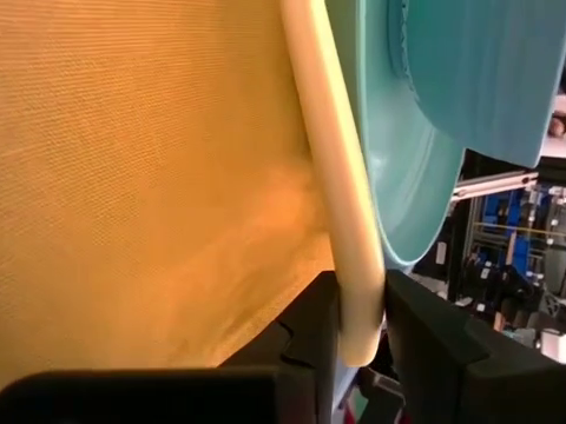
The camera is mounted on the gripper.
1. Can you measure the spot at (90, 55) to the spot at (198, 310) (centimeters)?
roughly 7.2 cm
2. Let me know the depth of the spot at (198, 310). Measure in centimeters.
That's 11.7 cm.
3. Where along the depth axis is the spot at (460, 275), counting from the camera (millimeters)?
It's about 684 mm away.
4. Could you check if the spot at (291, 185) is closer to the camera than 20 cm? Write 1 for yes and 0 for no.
1
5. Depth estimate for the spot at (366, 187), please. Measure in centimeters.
The spot at (366, 187) sits about 9.6 cm away.
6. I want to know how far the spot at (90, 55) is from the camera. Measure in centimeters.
8.0 cm.
